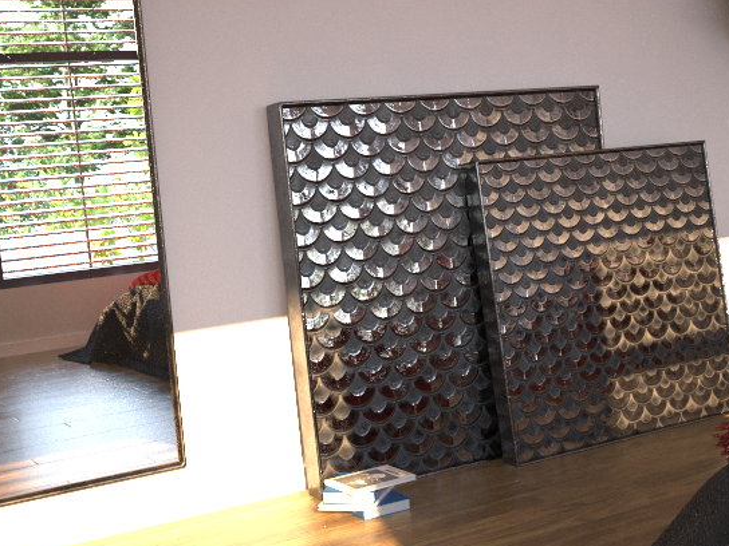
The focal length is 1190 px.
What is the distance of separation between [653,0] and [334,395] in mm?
1960

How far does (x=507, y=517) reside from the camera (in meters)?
3.40

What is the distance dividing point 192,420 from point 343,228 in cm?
76

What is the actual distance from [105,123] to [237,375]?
2.85 feet

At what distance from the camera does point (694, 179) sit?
433cm

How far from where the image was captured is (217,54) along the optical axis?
3.64m

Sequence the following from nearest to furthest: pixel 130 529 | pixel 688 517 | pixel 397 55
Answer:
pixel 688 517
pixel 130 529
pixel 397 55

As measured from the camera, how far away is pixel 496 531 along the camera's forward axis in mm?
3287

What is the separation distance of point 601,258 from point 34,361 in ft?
6.28

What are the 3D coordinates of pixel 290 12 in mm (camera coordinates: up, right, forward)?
(817, -232, 3739)

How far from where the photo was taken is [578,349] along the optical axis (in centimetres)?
404

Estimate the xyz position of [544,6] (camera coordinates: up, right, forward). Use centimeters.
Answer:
(95, 64, 419)

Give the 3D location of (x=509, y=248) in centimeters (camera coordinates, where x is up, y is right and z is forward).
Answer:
(8, 49, 394)

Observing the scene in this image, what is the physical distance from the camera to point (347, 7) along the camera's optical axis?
3.83 metres

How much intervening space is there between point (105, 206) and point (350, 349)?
0.87 m

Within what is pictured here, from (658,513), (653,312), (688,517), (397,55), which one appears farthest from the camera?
(653,312)

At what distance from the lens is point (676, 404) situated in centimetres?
422

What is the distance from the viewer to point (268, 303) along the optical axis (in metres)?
3.77

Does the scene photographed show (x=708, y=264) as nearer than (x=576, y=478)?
No

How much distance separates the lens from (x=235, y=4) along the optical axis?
3654 millimetres

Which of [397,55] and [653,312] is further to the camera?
[653,312]

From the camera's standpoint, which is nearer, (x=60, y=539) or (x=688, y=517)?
(x=688, y=517)

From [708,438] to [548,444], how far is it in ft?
1.87
